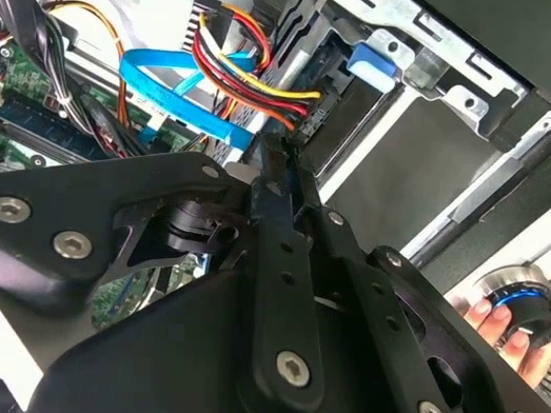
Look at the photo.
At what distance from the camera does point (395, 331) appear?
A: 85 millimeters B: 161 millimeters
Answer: A
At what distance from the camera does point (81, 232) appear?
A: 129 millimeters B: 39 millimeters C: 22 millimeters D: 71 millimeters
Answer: D
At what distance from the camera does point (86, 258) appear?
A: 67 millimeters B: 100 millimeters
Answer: A
